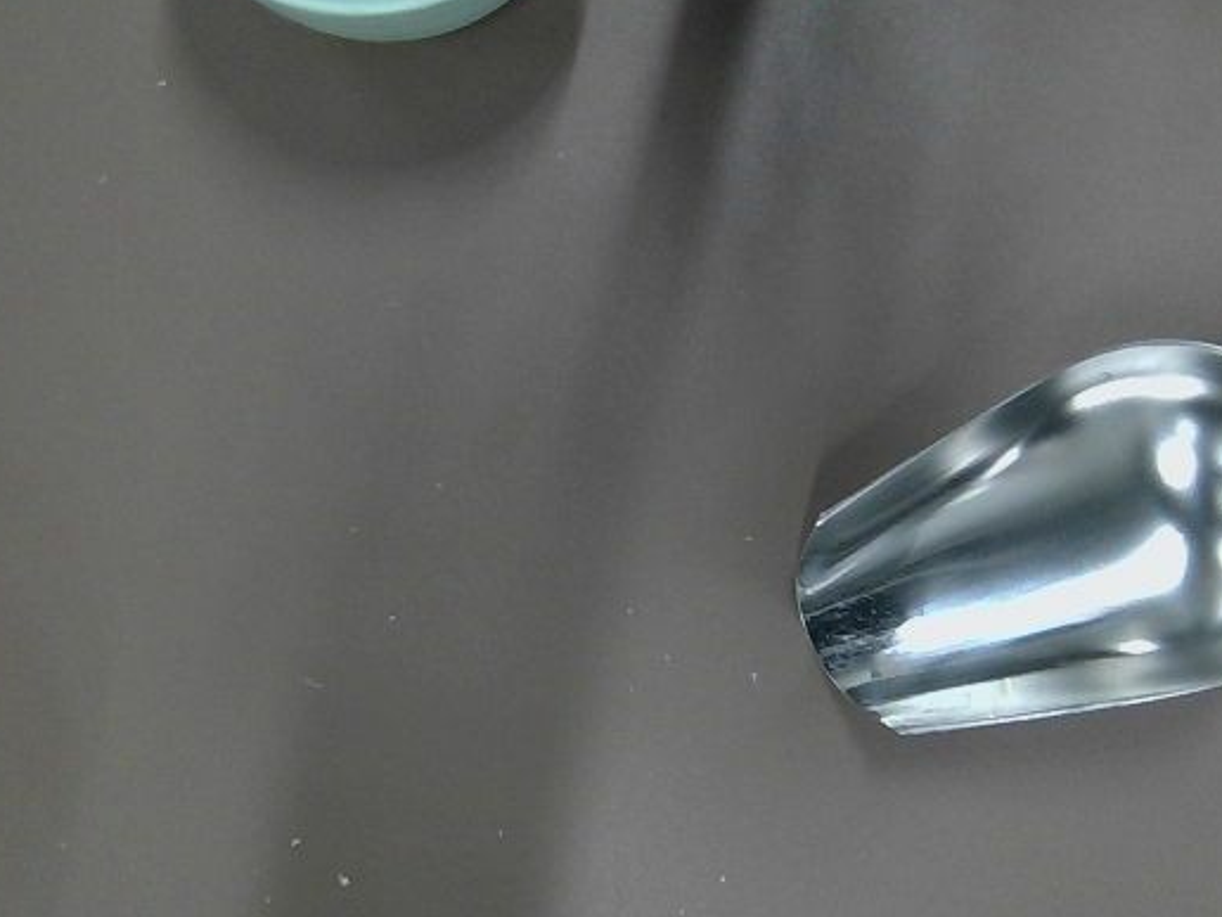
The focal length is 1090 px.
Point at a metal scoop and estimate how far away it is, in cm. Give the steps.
Position in the image: (1128, 534)
Opposite edges: (1058, 376), (1120, 702)
Size in pixels = √((1120 - 1058)² + (702 - 376)²) = 332 px
True size ≈ 9.2 cm
Distance from the camera = focal length × true size / size in pixels = 1090 × 9.2 / 332 = 30.2 cm
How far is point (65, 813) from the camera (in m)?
0.341
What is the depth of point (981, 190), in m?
0.335
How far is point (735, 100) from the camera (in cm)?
34.0
